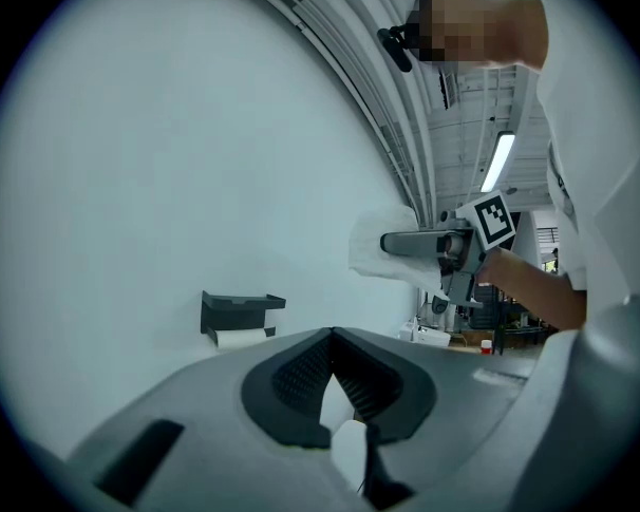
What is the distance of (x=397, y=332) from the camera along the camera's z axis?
1.71m

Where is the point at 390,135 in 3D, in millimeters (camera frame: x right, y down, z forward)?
(814, -1415, 1501)

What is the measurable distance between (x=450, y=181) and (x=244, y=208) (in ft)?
10.57

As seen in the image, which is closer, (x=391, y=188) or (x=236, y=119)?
(x=236, y=119)

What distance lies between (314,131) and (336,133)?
9.73 inches

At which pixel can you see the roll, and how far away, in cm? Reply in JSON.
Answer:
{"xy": [241, 340], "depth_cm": 27.3}

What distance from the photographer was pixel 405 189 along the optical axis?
251.3 cm

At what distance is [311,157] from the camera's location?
0.61 m

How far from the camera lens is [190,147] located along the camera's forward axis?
0.27 m

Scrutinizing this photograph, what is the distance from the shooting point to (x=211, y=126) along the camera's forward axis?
29.8cm

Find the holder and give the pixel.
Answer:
(242, 313)

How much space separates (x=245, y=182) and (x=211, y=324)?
14.45 inches

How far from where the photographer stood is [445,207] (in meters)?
2.99

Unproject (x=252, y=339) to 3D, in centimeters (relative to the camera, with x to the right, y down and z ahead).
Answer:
(-13.6, 16.9, 28.9)

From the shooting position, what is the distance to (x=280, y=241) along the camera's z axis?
1.584 feet

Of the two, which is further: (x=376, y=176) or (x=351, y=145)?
(x=376, y=176)

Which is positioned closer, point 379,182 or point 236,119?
point 236,119

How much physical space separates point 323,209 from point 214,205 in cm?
43.6

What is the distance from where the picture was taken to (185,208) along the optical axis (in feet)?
0.91
